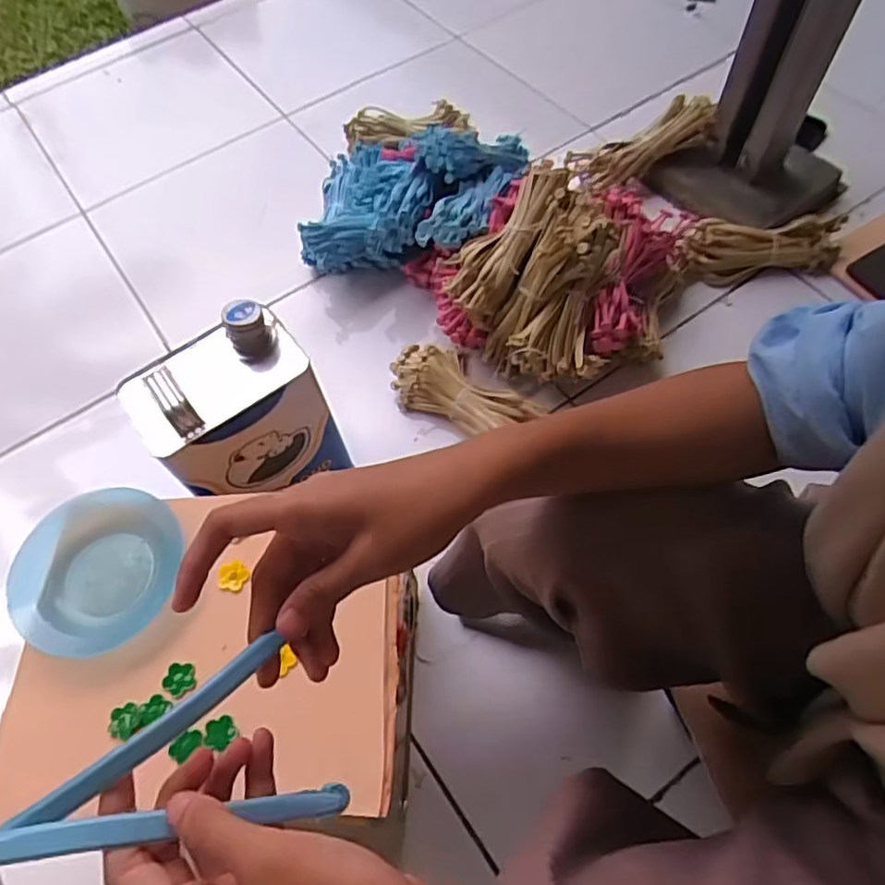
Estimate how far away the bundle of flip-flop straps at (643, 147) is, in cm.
98.6
